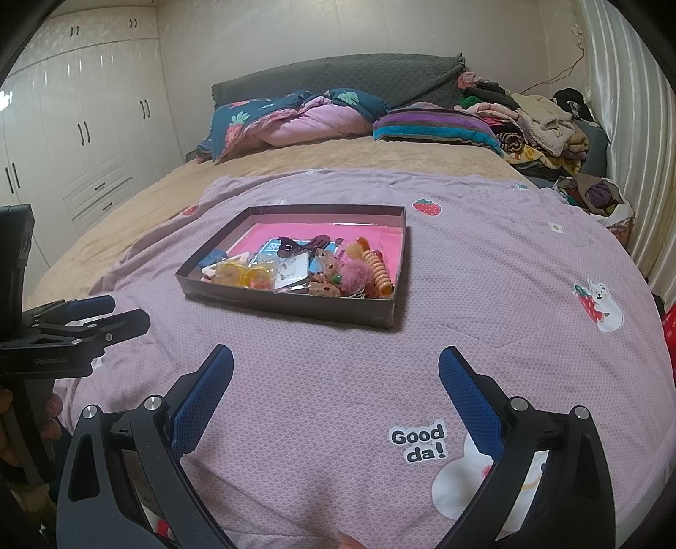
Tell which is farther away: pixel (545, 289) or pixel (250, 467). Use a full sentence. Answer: Of pixel (545, 289) and pixel (250, 467), the more distant from the viewpoint is pixel (545, 289).
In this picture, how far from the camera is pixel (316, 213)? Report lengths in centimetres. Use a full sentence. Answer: The estimated depth of pixel (316, 213) from the camera is 46.1 cm.
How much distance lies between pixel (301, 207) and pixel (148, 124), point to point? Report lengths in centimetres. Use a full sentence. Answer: Going straight from pixel (301, 207) to pixel (148, 124) covers 269.7 cm.
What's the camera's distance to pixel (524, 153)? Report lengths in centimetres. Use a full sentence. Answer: Along the camera's viewing axis, pixel (524, 153) is 114.5 cm out.
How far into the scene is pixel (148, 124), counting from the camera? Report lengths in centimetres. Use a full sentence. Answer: Pixel (148, 124) is at a depth of 178.7 cm.
